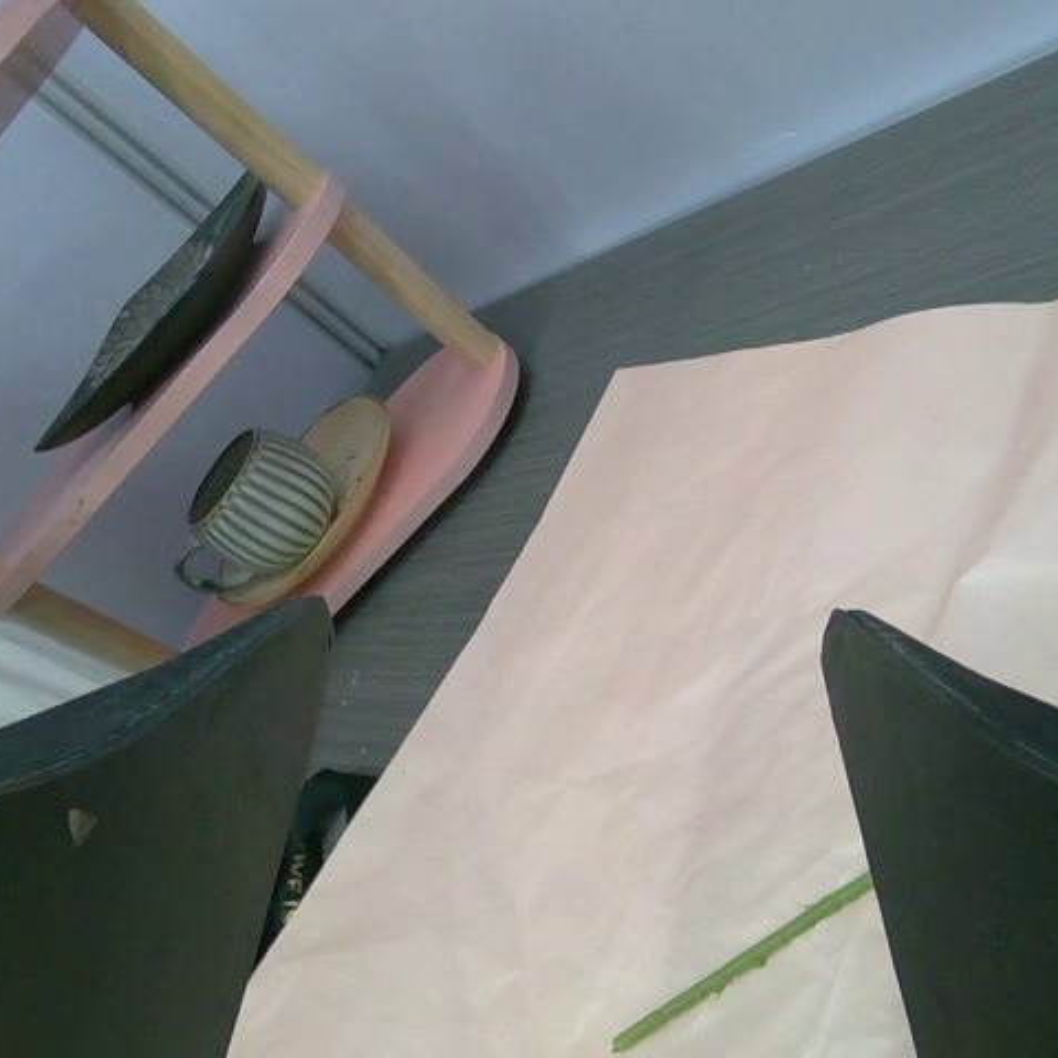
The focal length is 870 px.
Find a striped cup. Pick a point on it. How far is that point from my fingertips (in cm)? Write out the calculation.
Where the fingertips would meet: at (571, 632), depth ~ 14.9 cm
Striped cup: at (263, 505), depth ~ 58.8 cm
Forward = object depth - fingertip depth = 58.8 - 14.9 = 43.9 cm
Right of the fingertips ~ -21.8 cm
Down from the fingertips ~ -3.3 cm
Total distance = sqrt(forward**2 + right**2 + down**2) = sqrt(43.9**2 + (-21.8)**2 + (-3.3)**2) = 49.1 cm
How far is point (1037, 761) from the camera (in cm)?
8.2
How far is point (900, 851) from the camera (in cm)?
11.4
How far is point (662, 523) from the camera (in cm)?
44.5
